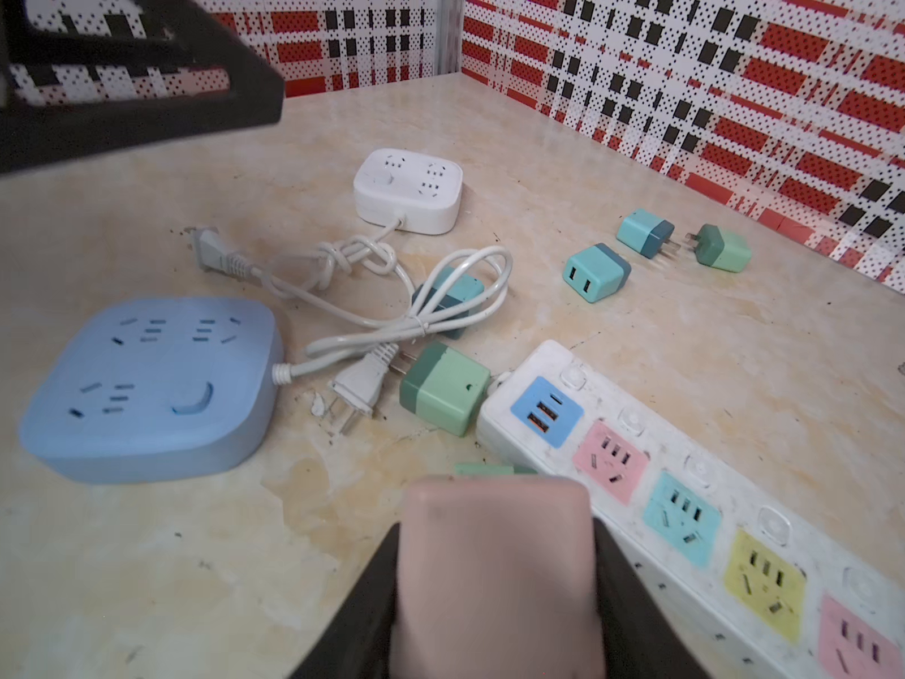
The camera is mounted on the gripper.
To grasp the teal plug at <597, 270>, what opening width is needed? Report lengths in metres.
A grasp on the teal plug at <597, 270> requires a jaw opening of about 0.047 m.
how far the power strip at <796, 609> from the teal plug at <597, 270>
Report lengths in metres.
The power strip at <796, 609> and the teal plug at <597, 270> sit about 0.234 m from each other.
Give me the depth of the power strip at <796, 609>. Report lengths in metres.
Seen from the camera, the power strip at <796, 609> lies at a depth of 0.174 m.
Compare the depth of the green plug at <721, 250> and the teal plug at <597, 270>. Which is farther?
Comparing the green plug at <721, 250> with the teal plug at <597, 270>, the object at greater depth is the green plug.
